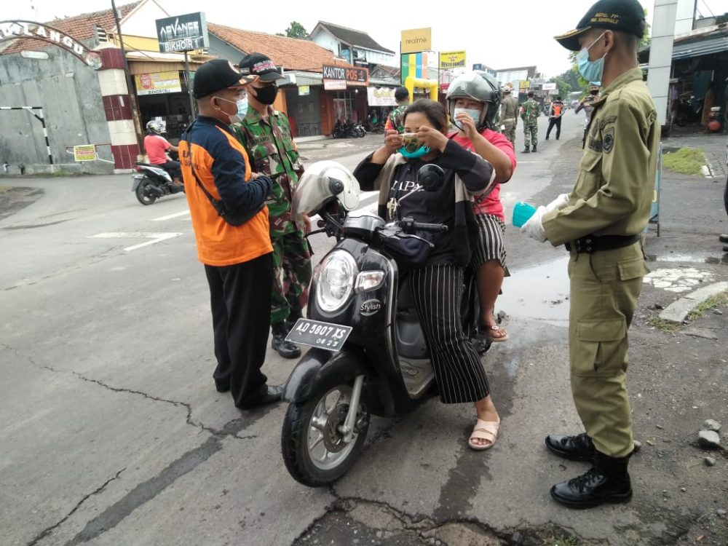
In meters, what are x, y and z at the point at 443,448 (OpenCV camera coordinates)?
(0.40, 0.89, 2.55)

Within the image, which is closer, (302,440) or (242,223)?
(302,440)

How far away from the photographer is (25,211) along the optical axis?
11.6 m

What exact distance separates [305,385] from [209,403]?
4.24ft

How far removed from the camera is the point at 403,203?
8.57 feet

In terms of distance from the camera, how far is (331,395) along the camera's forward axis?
2.46 meters

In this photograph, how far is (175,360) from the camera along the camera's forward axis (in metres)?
3.73

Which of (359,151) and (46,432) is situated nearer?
(46,432)

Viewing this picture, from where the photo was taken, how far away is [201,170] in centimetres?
259

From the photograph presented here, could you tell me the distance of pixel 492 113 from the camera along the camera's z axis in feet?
9.48

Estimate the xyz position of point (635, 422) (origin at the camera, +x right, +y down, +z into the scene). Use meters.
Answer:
(1.41, 0.77, 2.62)

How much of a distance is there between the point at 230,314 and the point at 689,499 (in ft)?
7.70

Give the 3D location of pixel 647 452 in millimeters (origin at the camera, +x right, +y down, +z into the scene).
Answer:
(1346, 852, 2406)

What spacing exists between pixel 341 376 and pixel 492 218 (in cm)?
153

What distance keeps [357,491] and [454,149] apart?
1.61m

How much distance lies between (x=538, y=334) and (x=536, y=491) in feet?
5.59

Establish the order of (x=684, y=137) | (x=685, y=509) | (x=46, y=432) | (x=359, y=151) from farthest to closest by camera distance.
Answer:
1. (x=359, y=151)
2. (x=684, y=137)
3. (x=46, y=432)
4. (x=685, y=509)

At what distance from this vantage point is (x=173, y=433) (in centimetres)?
283

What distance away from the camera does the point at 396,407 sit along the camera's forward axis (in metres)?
2.51

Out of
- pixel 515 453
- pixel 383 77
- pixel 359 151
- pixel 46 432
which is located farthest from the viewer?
pixel 383 77

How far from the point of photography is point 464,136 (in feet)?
9.34

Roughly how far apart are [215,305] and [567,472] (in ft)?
6.88
